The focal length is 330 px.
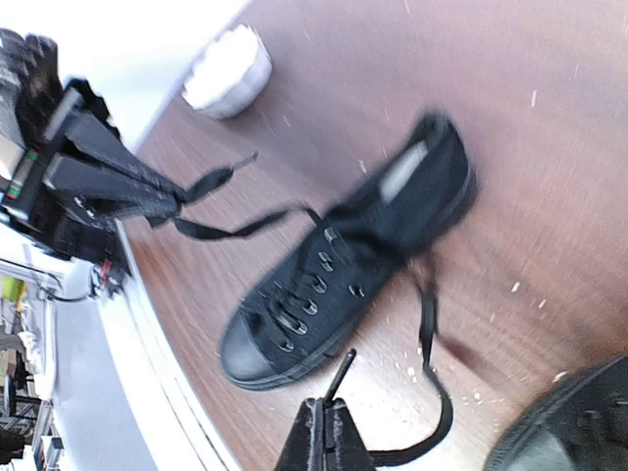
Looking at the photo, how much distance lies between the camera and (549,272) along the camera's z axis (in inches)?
7.14

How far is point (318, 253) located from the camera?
214 mm

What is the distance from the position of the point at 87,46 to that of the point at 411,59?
0.589m

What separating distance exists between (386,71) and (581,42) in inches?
7.82

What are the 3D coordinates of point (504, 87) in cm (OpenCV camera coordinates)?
(15.7, -12.3, 23.2)

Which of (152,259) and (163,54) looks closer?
(152,259)

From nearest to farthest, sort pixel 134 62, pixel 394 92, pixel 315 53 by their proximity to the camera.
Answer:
pixel 394 92 < pixel 315 53 < pixel 134 62

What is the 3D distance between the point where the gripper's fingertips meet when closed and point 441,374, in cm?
14.2

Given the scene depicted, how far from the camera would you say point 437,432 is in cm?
18.6

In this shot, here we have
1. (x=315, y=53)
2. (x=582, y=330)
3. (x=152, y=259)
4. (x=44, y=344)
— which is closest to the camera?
(x=582, y=330)

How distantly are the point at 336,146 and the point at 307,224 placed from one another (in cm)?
7.9

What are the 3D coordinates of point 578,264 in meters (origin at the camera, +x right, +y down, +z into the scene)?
(0.170, 0.020, 0.172)

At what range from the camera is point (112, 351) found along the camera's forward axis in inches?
16.75

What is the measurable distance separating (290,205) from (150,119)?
1.655 ft

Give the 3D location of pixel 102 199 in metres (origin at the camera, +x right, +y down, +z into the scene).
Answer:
(-0.135, -0.021, 0.177)

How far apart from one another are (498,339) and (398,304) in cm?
7.7

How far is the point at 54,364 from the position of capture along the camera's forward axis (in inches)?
21.97

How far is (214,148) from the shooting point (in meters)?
0.420

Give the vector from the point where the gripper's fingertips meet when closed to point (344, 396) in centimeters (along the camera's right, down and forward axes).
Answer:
(1.8, 6.9, 13.9)

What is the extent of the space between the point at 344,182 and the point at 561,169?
18.1 centimetres

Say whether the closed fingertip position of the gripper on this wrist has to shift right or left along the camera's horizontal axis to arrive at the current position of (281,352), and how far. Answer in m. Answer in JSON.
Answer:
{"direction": "left", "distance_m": 0.028}

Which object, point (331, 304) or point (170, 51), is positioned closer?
point (331, 304)

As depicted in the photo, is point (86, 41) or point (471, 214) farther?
point (86, 41)

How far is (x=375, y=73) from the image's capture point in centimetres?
31.1

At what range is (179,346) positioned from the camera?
0.347 m

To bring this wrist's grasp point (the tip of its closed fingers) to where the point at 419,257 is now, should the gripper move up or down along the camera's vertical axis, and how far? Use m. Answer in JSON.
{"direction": "up", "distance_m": 0.037}

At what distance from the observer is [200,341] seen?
1.082ft
